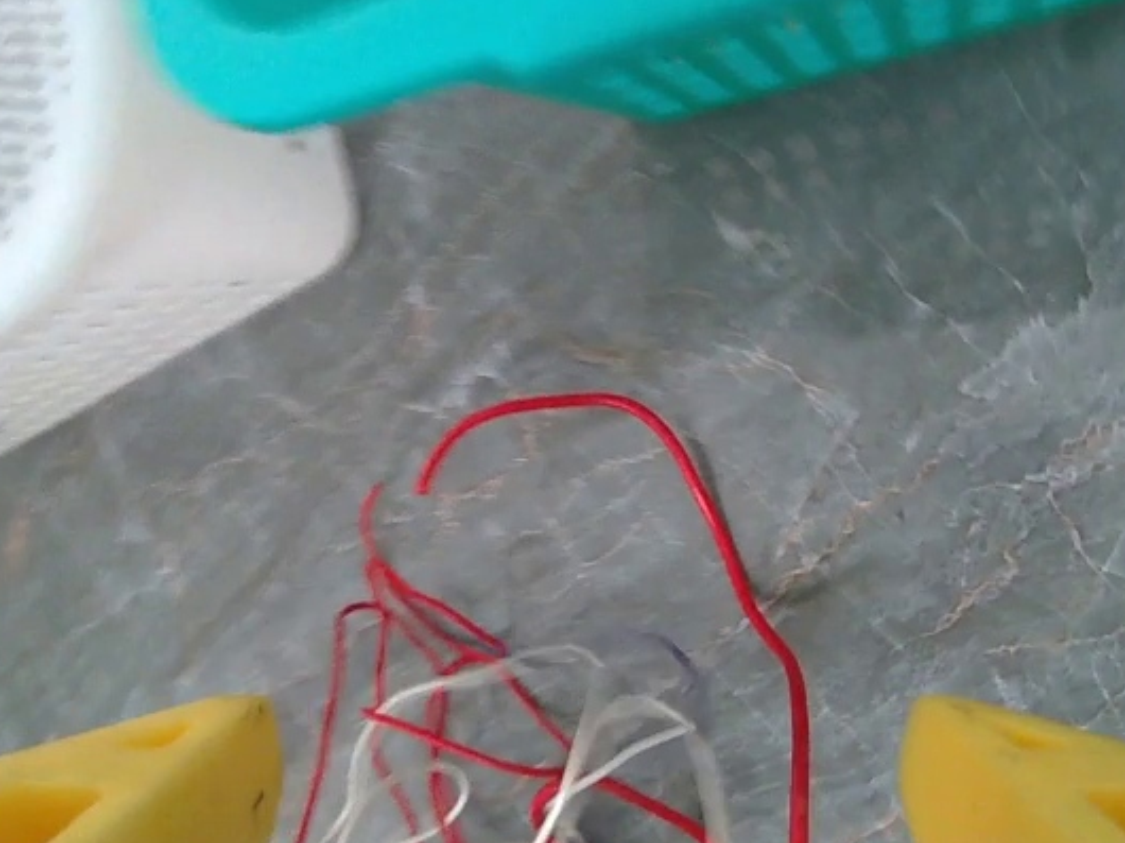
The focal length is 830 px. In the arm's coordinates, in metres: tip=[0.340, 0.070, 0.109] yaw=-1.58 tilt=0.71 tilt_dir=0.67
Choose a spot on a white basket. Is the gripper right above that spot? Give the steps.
White basket: pixel (92, 226)
Going straight down, the gripper lands at: (799, 616)
Error right in the image ~ -0.084 m
Error up in the image ~ 0.068 m
Image right, in the arm's axes = (cos(yaw), sin(yaw)) = (cos(-1.58), sin(-1.58)) = (-0.009, -1.000)
Image up, in the arm's axes = (-sin(yaw), cos(yaw)) = (1.000, -0.009)
Move = error right * image right + error up * image up = -0.084 * (-0.009, -1.000) + 0.068 * (1.000, -0.009) = (0.069, 0.083) m
Target = tip + move = (0.340, 0.070) + (0.069, 0.083) = (0.409, 0.153) m
Length of the move = sqrt(0.069**2 + 0.083**2) = 0.108 m
Lined up (within 0.02 m)? 0.108 >= 0.02, so no
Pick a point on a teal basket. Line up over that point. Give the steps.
Teal basket: pixel (614, 45)
Going straight down, the gripper lands at: (799, 616)
Error right in the image ~ 0.007 m, after correcting for the viewing angle (in raw pixels, the point is left of the landing spot)
Error up in the image ~ 0.074 m
Image right, in the arm's axes = (cos(yaw), sin(yaw)) = (cos(-1.58), sin(-1.58)) = (-0.009, -1.000)
Image up, in the arm's axes = (-sin(yaw), cos(yaw)) = (1.000, -0.009)
Move = error right * image right + error up * image up = 0.007 * (-0.009, -1.000) + 0.074 * (1.000, -0.009) = (0.074, -0.008) m
Target = tip + move = (0.340, 0.070) + (0.074, -0.008) = (0.414, 0.062) m
Length of the move = sqrt(0.074**2 + (-0.008)**2) = 0.074 m
Lined up to begin with (within 0.02 m)? 0.074 >= 0.02, so no
